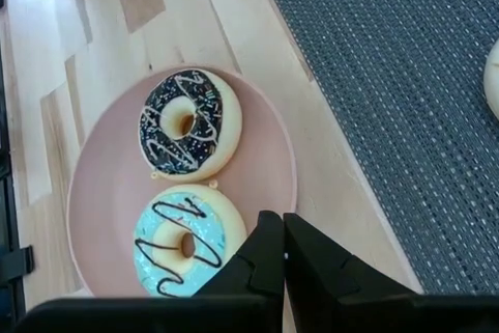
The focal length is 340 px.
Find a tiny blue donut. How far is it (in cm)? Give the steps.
Location: (189, 233)
Edges: (140, 280), (224, 196)
Span in the image = √((224 - 140)² + (280 - 196)²) = 119 px
Actual span ≈ 7.9 cm
Depth = focal length · actual span / span in the image = 340 · 7.9 / 119 = 22.6 cm
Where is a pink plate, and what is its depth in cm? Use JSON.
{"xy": [114, 189], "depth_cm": 28.6}
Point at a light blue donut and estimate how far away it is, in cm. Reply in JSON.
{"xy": [180, 207], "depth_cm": 22.1}
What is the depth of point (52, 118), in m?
0.351
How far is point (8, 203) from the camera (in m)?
0.348
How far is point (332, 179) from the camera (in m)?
0.223
